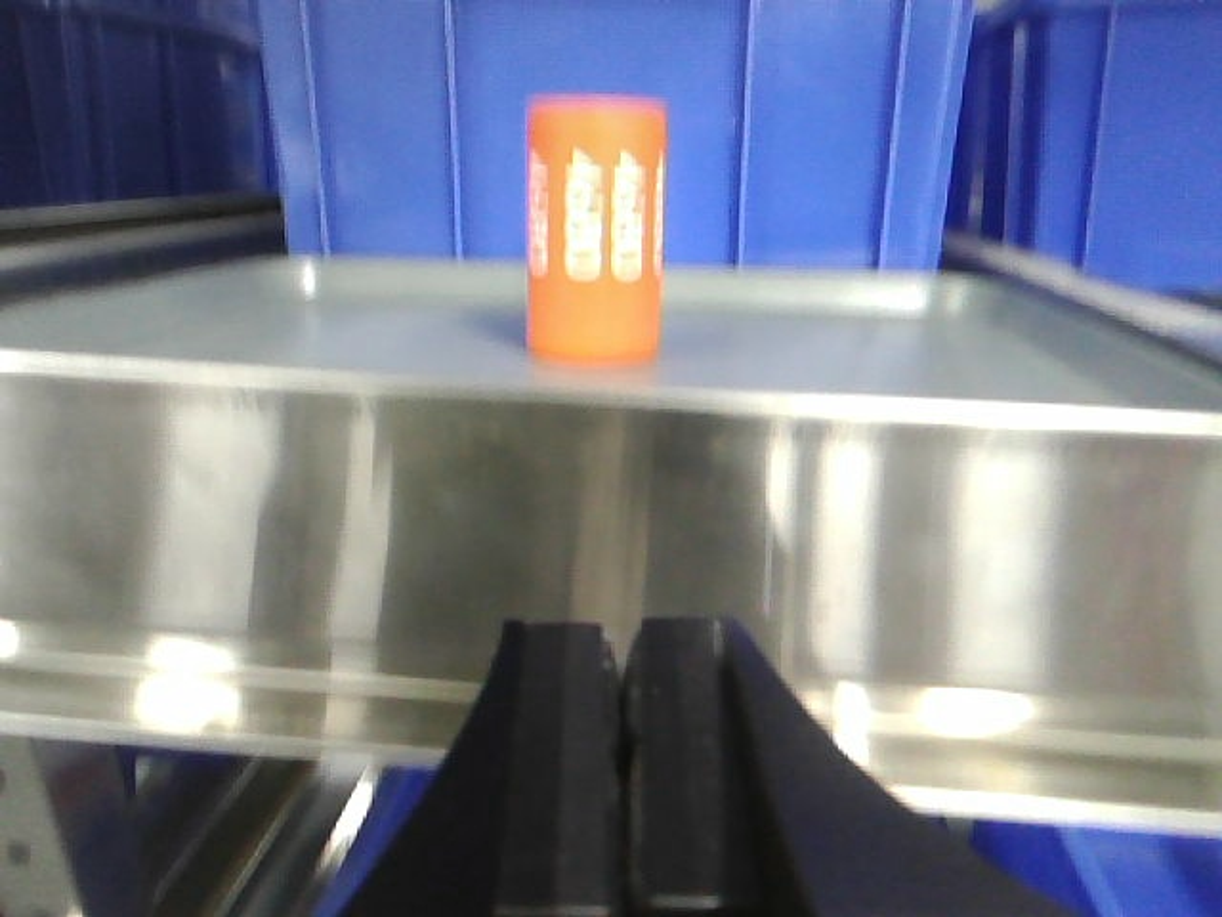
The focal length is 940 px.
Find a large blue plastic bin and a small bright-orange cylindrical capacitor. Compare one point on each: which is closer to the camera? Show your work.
Large blue plastic bin: pixel (1089, 157), depth ~ 55.4 cm
Small bright-orange cylindrical capacitor: pixel (596, 148), depth ~ 28.3 cm
Comparison: 28.3 < 55.4
Closer: small bright-orange cylindrical capacitor
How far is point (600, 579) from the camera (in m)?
0.235
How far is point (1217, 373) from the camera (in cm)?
26.1
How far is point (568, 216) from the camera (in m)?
0.291
